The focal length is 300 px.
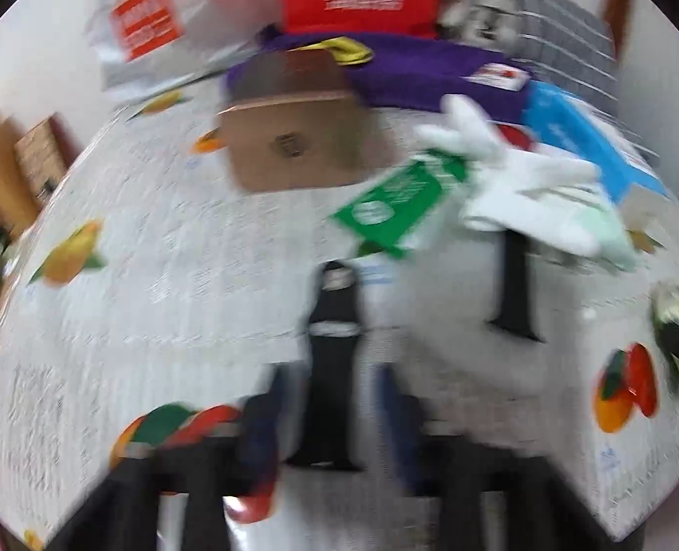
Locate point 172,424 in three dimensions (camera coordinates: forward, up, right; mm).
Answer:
(108, -65, -74)

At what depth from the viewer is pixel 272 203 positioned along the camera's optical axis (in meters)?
0.180

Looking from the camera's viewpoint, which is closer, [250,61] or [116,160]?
[250,61]

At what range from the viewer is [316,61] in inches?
6.86

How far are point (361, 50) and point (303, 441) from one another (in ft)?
1.371

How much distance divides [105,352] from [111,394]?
0.080 feet

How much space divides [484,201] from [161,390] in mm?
188

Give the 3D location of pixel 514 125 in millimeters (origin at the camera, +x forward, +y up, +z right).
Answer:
(257, 163, 186)

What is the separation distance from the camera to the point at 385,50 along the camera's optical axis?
0.342 metres

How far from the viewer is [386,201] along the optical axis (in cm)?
17.4

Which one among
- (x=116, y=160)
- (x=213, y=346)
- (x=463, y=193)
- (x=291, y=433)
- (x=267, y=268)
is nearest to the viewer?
(x=291, y=433)

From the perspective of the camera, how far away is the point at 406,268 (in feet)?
0.499

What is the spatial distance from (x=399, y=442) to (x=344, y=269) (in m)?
0.093

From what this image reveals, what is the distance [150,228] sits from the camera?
0.172 m

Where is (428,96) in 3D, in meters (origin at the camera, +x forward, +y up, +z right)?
(0.242, 0.169, 0.084)

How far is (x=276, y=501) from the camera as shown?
9.3 centimetres

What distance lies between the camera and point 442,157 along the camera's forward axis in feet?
0.635

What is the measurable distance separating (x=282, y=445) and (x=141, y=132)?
0.333 m

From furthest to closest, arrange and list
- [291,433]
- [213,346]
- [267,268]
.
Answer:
[267,268] → [213,346] → [291,433]

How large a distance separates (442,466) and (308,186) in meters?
0.169

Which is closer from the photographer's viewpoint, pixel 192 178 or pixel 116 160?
pixel 192 178

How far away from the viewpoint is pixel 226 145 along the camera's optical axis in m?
0.153

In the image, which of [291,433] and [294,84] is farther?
[294,84]
